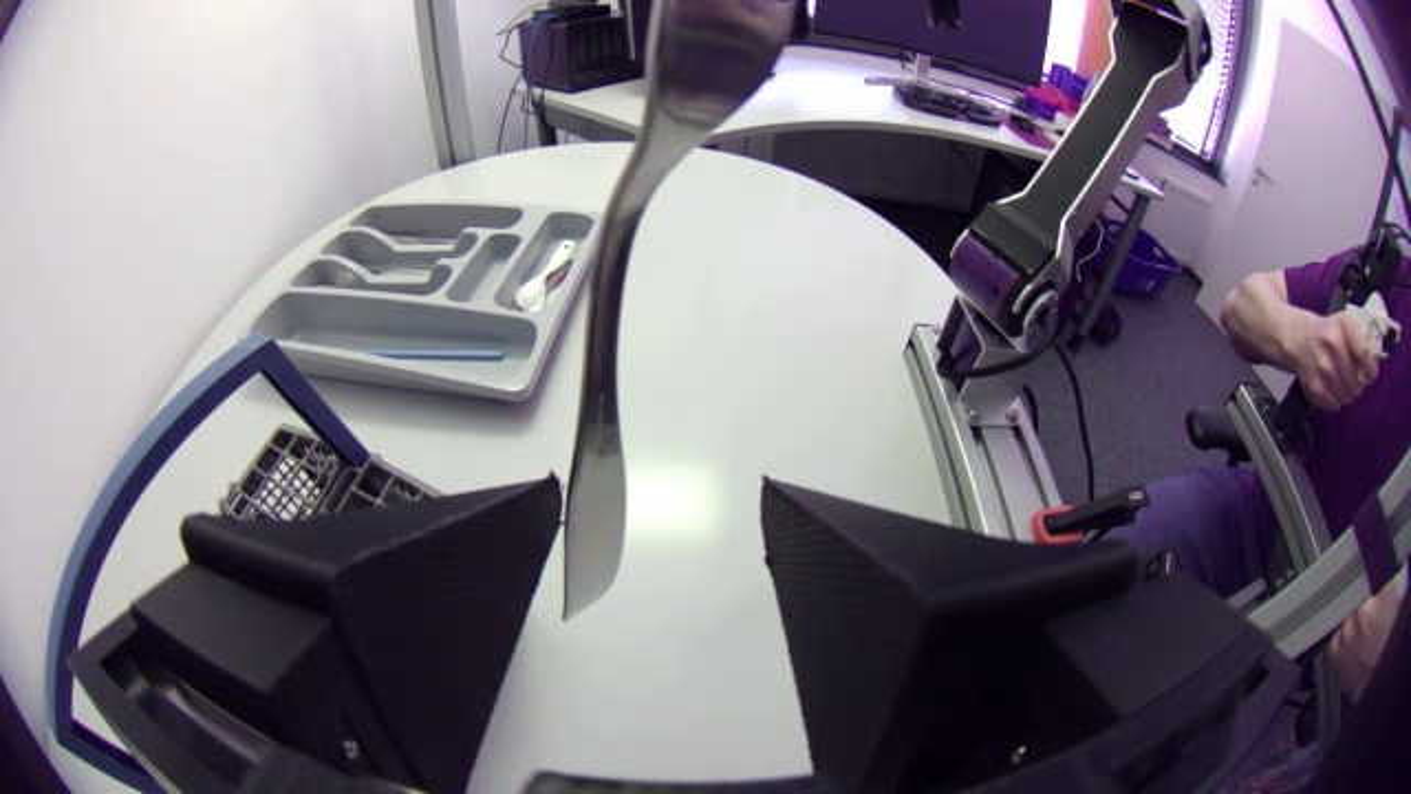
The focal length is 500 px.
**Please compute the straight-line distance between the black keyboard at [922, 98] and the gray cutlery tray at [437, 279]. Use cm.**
around 140.9 centimeters

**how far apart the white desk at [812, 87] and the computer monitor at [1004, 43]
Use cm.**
around 79.8 centimeters

